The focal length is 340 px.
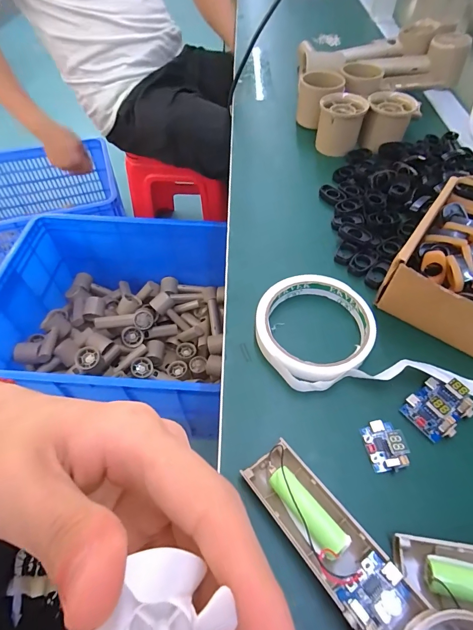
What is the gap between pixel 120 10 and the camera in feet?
2.35

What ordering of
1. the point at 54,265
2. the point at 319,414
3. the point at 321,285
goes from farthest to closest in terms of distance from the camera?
the point at 54,265 > the point at 321,285 > the point at 319,414

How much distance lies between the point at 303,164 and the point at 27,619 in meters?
0.54

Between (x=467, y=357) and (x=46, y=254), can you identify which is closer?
(x=467, y=357)

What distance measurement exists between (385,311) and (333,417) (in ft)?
0.34

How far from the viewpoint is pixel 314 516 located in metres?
0.19

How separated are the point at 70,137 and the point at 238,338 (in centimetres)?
76.2

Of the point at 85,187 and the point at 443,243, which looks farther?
the point at 85,187

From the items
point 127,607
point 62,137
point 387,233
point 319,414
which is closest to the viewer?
point 127,607

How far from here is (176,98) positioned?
2.626ft

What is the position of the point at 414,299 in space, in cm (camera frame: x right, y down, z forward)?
(13.7, -1.2, 26.5)

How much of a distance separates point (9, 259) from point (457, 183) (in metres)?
0.90

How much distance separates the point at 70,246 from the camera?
980mm

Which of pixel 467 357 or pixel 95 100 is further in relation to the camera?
pixel 95 100

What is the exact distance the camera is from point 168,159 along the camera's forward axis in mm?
866

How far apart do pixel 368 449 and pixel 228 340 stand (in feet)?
0.41

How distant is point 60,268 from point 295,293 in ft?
3.03

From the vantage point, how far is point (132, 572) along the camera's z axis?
0.09m

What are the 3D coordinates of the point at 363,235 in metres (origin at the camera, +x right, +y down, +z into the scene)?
(0.120, -0.075, 0.327)

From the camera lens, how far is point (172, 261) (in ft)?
3.34

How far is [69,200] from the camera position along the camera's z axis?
1.31 meters

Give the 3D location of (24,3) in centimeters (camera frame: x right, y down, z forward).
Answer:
(-42.3, -62.3, 68.8)

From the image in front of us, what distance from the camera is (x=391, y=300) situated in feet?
0.93
